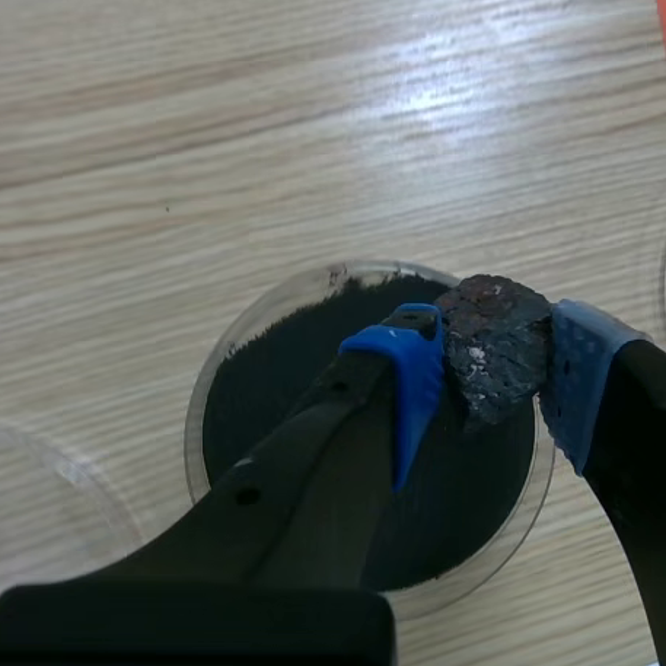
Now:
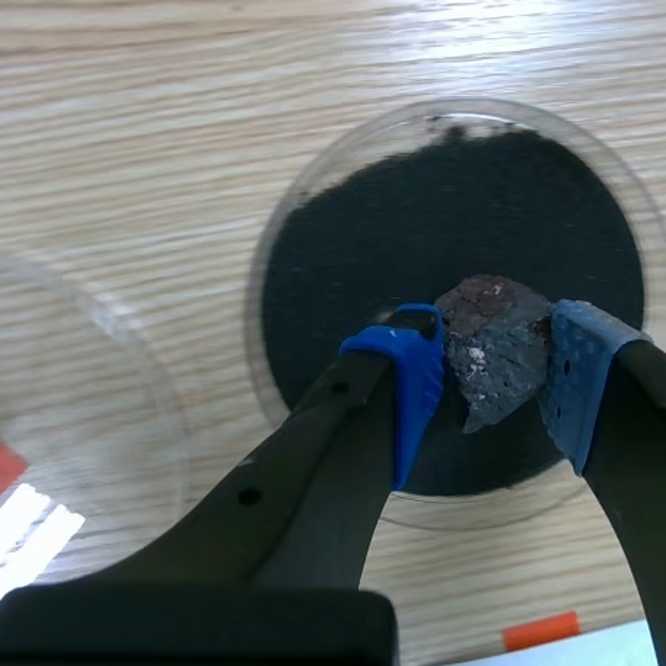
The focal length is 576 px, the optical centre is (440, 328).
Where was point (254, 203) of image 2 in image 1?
[190, 358]
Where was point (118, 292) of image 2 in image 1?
[79, 444]
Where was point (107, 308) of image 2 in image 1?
[70, 458]
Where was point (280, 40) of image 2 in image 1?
[204, 228]
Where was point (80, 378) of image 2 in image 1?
[48, 523]
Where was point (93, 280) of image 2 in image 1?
[58, 436]
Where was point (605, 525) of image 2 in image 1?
[529, 603]
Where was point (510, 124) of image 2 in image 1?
[397, 272]
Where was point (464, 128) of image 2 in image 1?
[359, 280]
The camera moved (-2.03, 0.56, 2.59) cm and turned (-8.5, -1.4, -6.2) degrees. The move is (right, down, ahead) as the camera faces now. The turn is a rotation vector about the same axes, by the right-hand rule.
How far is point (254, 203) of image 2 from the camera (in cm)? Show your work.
In image 1: (190, 358)
Lens distortion: small
Without the rotation = (190, 358) rotated by (8.5, 1.4, 6.2) degrees = (208, 246)
Parallax in x = 208 − 254 = -46 px
Pixels from centre = 208 − 440 = -232 px
Depth = (focal length × move right − pixels from centre × move ahead) / parallax = (576 × (-2.03) − (-232) × 2.59) / (-46) = (-1169.28 − (-600.88)) / (-46) = -568.4 / (-46) = 12.4 cm
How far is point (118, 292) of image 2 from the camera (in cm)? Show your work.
In image 1: (79, 444)
Lens distortion: small
Without the rotation = (79, 444) rotated by (8.5, 1.4, 6.2) degrees = (97, 319)
Parallax in y = 319 − 292 = 27 px
Pixels from centre = 319 − 328 = -9 px
Depth = (focal length × move down − pixels from centre × move ahead) / parallax = (576 × 0.56 − (-9) × 2.59) / 27 = (322.56 − (-23.31)) / 27 = 345.87 / 27 = 12.8 cm
